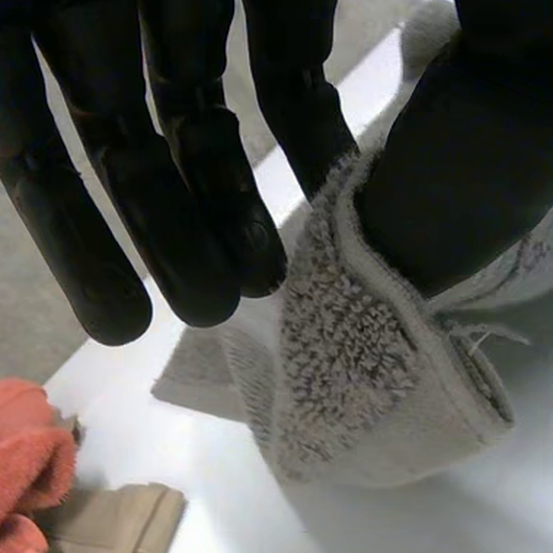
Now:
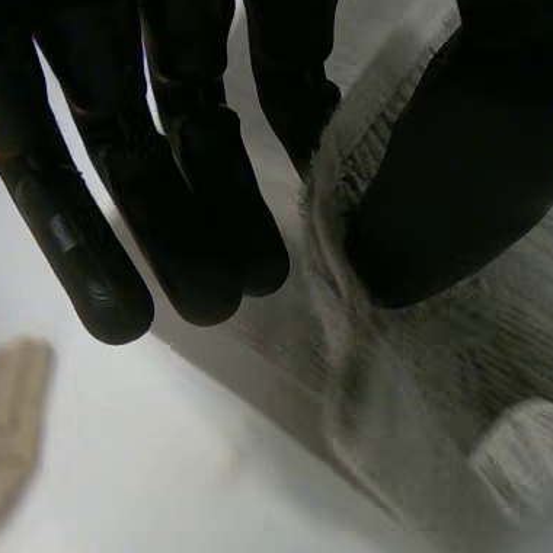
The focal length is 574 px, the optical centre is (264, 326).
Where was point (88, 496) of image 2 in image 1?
out of view
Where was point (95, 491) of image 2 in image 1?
out of view
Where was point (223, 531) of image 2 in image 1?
out of view
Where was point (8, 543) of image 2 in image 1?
out of view
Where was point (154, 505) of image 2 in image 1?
out of view
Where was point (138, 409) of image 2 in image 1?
out of view
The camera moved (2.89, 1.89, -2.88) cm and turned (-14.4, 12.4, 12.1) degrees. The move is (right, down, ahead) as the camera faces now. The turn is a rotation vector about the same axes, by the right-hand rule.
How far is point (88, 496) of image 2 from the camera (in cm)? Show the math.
Match in image 1: out of view, so can't triangulate
Depth by eye ~ 26.9 cm
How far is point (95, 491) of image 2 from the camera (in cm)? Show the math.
Match in image 1: out of view, so can't triangulate
Depth by eye ~ 26.8 cm
